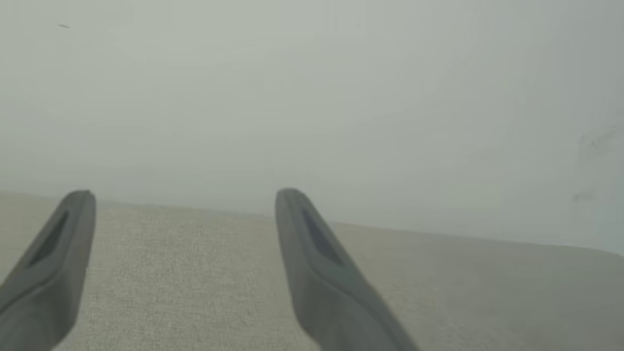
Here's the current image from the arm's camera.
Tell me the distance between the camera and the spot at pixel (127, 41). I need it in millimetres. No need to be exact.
Approximately 543 millimetres.
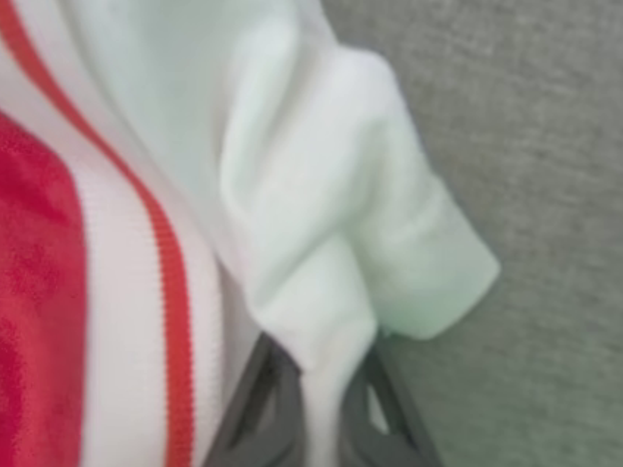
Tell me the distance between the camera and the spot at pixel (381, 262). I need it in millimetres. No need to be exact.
Approximately 94 millimetres.
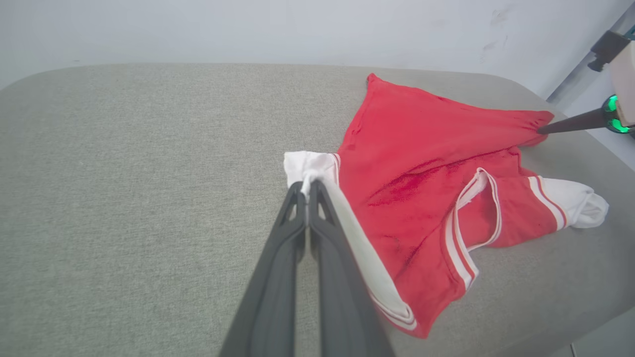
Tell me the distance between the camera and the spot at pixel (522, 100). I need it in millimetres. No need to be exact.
Approximately 509 millimetres.
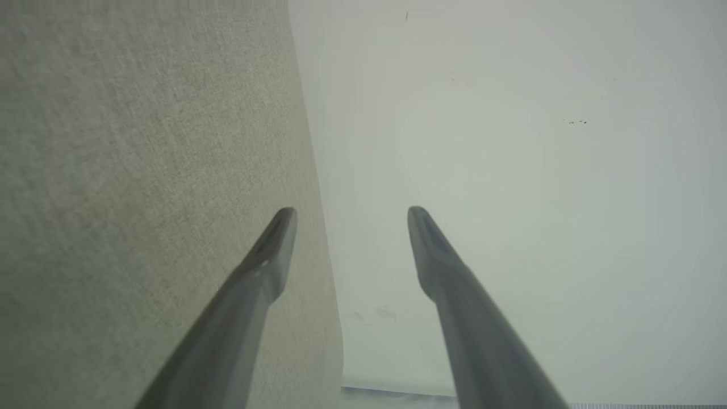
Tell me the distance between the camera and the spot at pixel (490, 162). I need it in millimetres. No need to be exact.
Approximately 611 millimetres.
